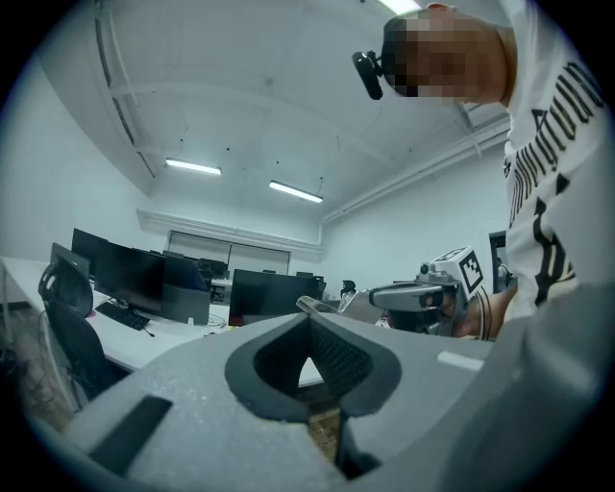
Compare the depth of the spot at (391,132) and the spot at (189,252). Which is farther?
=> The spot at (189,252).
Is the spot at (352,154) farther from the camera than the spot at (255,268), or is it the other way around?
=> The spot at (255,268).
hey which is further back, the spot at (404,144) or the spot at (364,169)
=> The spot at (364,169).
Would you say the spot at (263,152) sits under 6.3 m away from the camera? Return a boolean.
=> True
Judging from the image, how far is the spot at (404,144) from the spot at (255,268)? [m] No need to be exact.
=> Around 4.5 m.
